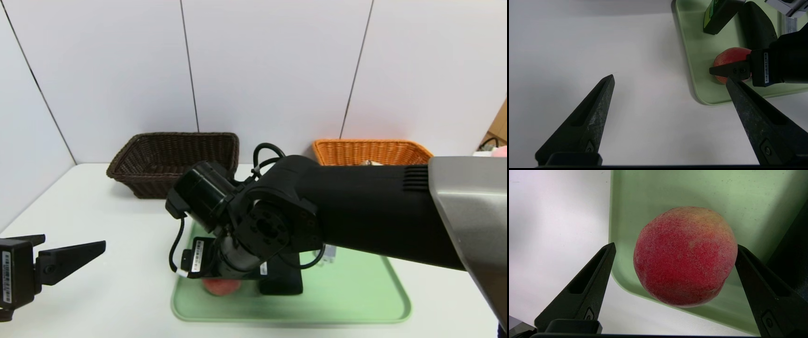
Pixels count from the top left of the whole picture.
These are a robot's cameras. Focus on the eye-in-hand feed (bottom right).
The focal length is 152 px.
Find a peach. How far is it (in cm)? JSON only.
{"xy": [685, 256], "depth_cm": 7.9}
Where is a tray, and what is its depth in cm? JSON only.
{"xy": [695, 188], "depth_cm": 12.7}
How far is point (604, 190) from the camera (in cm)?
15.6
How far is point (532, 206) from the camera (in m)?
0.194
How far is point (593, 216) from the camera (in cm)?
17.0
